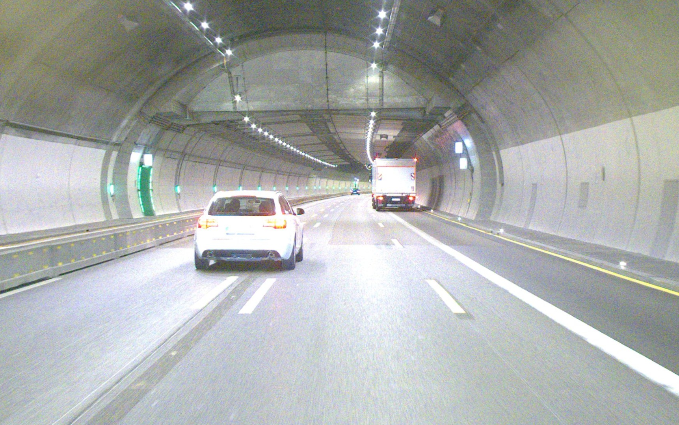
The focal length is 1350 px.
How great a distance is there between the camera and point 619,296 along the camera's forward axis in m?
18.7

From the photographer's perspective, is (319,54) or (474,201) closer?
(319,54)

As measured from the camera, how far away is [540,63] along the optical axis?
1515 inches

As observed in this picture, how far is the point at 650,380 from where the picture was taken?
10.9 metres

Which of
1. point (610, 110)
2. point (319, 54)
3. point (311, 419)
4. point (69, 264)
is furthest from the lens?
point (319, 54)

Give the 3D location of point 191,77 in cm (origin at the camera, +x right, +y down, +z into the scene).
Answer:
(-655, -592, 5968)

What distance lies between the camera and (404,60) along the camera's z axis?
5978 cm

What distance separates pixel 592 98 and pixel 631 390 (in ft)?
82.9

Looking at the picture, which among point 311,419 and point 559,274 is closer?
point 311,419

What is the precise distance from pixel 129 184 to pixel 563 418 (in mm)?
52079

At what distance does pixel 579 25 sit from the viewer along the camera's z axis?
3060cm

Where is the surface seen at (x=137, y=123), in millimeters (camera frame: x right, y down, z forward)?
(-8637, -3769, 57813)

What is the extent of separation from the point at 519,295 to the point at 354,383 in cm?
896

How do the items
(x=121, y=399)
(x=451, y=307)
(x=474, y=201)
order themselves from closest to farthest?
(x=121, y=399), (x=451, y=307), (x=474, y=201)

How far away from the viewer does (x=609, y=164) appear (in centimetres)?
3496

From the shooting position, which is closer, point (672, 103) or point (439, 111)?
point (672, 103)

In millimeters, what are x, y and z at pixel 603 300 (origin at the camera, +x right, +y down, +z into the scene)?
(3575, 1185, 18265)

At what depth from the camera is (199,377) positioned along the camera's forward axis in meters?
10.8

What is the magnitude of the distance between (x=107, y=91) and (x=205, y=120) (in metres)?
22.1

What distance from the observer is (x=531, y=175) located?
5128 centimetres

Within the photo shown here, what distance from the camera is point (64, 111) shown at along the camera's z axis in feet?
145

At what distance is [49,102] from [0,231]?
5.45 m

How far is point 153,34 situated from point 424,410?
3826 centimetres
